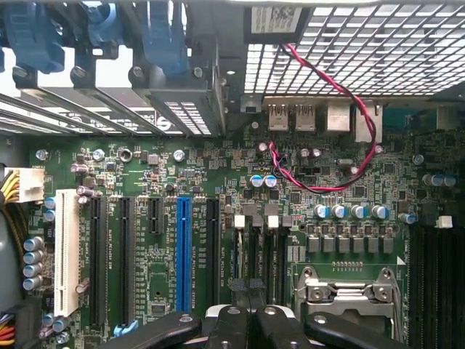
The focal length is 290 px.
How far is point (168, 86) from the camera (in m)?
0.097
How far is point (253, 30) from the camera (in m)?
0.072
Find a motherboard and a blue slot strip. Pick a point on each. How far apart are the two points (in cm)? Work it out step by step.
Motherboard: at (183, 223), depth ≈ 19.8 cm
Blue slot strip: at (184, 205), depth ≈ 19.9 cm
Difference across the image ≈ 1.3 cm
Depth difference = 19.9 − 19.8 = 0.1 cm
Straight-line distance = √(difference across the image² + depth difference²) = √(1.3² + 0.1²) = 1.3 cm
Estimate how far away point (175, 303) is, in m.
0.206
